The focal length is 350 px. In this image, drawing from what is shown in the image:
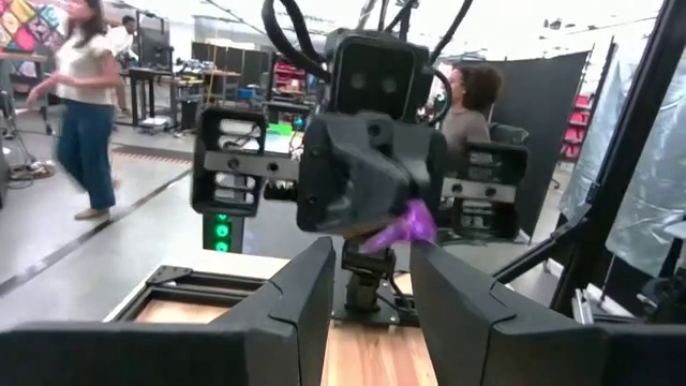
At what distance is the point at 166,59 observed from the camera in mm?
5112

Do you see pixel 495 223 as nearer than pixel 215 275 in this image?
Yes

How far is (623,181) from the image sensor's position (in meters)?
0.527

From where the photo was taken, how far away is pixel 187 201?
10.609 feet

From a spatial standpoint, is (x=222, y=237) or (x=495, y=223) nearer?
(x=495, y=223)

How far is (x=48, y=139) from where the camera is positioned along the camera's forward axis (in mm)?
4253

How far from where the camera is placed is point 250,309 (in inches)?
2.45

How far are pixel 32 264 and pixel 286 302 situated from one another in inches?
108.80

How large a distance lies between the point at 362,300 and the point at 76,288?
2.027 m

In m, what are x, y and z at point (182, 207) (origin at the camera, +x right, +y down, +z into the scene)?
(-1.454, 0.105, 3.096)

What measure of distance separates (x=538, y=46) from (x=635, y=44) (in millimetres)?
2340

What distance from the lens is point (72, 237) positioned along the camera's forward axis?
2403mm

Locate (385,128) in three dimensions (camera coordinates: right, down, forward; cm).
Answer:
(2.0, -3.4, 17.6)

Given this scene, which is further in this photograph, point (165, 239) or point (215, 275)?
point (165, 239)

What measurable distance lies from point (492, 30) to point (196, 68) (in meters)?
4.226

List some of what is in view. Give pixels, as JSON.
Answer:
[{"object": "trinket", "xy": [413, 227]}]

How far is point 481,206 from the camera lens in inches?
8.46

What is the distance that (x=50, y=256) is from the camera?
7.076ft
